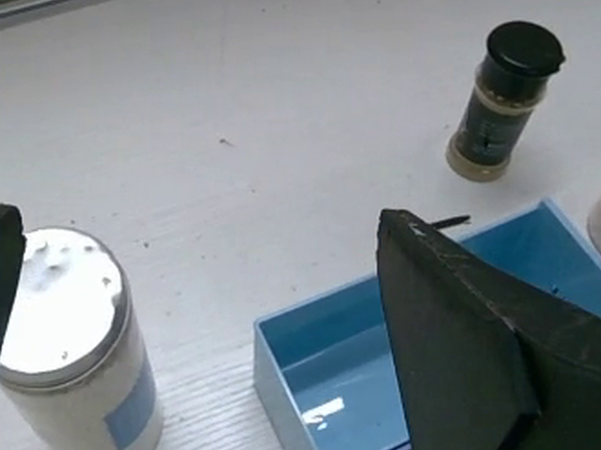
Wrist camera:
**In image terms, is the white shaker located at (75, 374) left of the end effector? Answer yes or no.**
Yes

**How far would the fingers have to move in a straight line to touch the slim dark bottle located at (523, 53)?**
About 29.9 centimeters

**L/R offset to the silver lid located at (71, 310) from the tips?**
Left by 4.7 centimeters

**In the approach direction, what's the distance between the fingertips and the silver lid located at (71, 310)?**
About 3.1 centimeters

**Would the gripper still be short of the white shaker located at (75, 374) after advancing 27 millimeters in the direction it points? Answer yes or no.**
No

